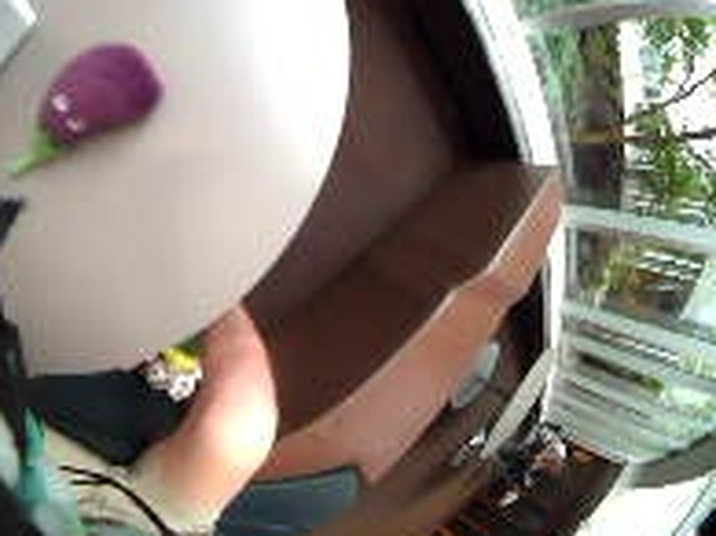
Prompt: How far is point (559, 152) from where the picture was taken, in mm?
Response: 1292 mm.

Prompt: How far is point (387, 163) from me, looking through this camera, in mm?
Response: 1017 mm.

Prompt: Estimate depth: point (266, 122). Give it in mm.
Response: 311 mm.

